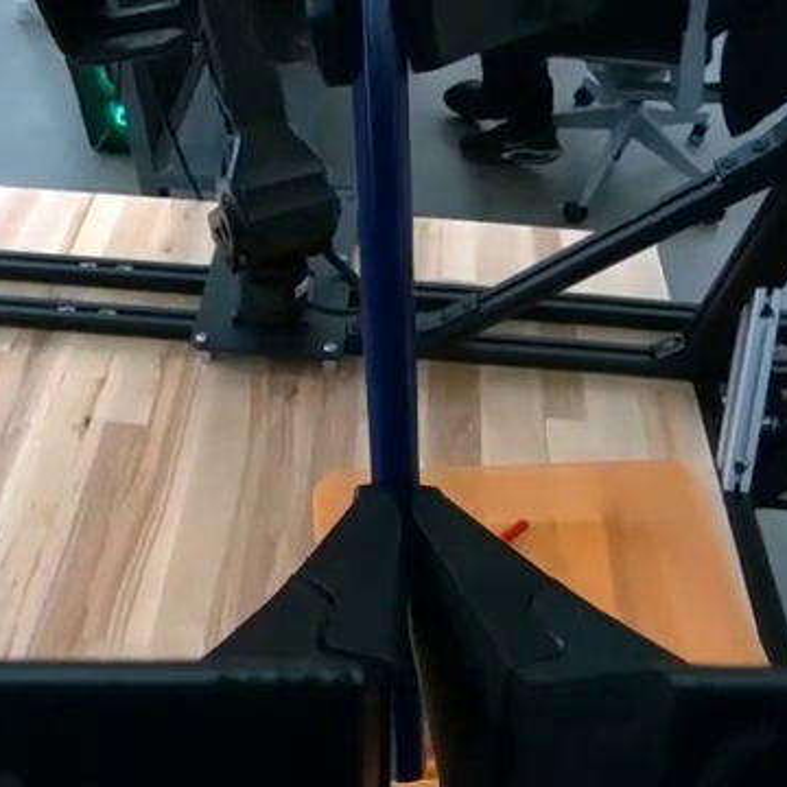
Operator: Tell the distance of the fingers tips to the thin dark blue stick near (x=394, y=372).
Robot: about 24 millimetres
